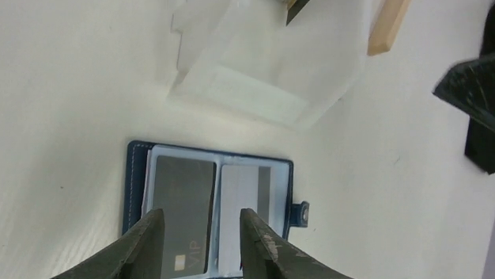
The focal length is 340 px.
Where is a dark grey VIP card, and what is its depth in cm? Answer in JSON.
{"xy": [183, 192], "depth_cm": 24.9}
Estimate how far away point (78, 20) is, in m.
0.206
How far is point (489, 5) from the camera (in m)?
0.565
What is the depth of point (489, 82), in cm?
11.4
